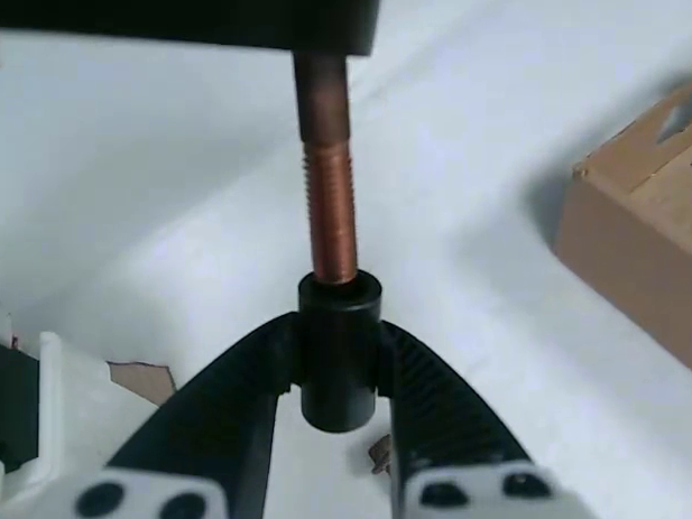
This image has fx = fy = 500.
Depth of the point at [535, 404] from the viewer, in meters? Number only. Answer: 0.219
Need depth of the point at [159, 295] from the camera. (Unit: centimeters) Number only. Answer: 28.0
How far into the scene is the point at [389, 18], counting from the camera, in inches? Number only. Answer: 14.7
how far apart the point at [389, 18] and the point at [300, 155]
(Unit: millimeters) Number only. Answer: 139
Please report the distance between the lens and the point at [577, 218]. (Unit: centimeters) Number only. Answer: 22.1
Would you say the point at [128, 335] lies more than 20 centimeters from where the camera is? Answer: Yes.
